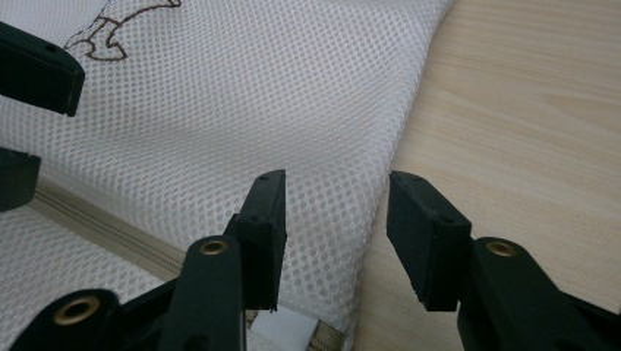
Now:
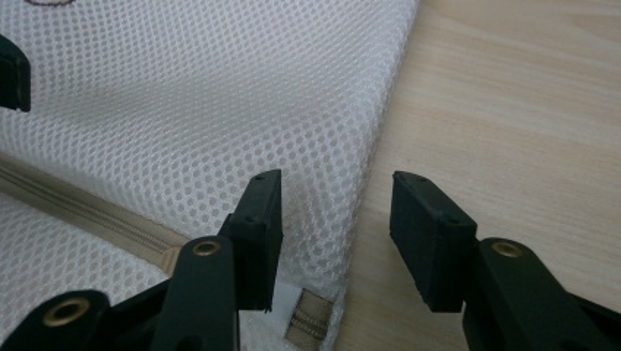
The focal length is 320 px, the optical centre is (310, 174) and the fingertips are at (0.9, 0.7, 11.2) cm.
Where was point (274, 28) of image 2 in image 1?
[297, 90]
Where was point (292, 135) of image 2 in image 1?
[312, 183]
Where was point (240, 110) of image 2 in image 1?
[266, 159]
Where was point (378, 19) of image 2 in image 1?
[387, 90]
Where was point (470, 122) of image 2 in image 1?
[463, 180]
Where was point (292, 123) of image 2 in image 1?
[312, 173]
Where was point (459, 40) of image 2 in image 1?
[454, 109]
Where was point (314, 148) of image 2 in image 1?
[330, 197]
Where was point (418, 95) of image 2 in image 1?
[418, 155]
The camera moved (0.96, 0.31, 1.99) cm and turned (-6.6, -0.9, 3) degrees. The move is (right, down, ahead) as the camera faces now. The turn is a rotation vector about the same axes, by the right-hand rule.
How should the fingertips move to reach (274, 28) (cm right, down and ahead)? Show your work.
In image 1: (297, 90)
Lens distortion: small
Corrected for the turn = (297, 90) rotated by (6.6, 0.9, -3) degrees = (296, 50)
Disparity in x = 296 - 274 = 22 px
Pixels from centre = 296 - 310 = -14 px
Depth = (focal length · move right - pixels from centre · move ahead) / disparity = (320 · 0.96 - (-14) · 1.99) / 22 = (307.2 - (-27.86)) / 22 = 335.06 / 22 = 15.2 cm
Right of the camera = (x - centre x) · depth / focal length = (274 - 310) · 15.2 / 320 = -1.7 cm
Down from the camera = (y - centre y) · depth / focal length = (28 - 174) · 15.2 / 320 = -6.9 cm
Offset = (right, down, depth) - fingertips = (-1.7, -6.9, 15.2) - (0.9, 0.7, 11.2) = (-2.6, -7.6, 4.0) cm
If I closed now, would that point be between the fingertips? no
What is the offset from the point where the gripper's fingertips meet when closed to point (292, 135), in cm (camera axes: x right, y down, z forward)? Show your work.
In image 1: (312, 183)
Lens distortion: small
Corrected for the turn = (312, 183) rotated by (6.6, 0.9, -3) degrees = (317, 146)
Disparity in x = 317 - 292 = 25 px
Pixels from centre = 317 - 310 = 7 px
Depth = (focal length · move right - pixels from centre · move ahead) / disparity = (320 · 0.96 - 7 · 1.99) / 25 = (307.2 - 13.93) / 25 = 293.27 / 25 = 11.7 cm
Right of the camera = (x - centre x) · depth / focal length = (292 - 310) · 11.7 / 320 = -0.7 cm
Down from the camera = (y - centre y) · depth / focal length = (135 - 174) · 11.7 / 320 = -1.4 cm
Offset = (right, down, depth) - fingertips = (-0.7, -1.4, 11.7) - (0.9, 0.7, 11.2) = (-1.6, -2.1, 0.5) cm
If I closed now, would that point be between the fingertips? no
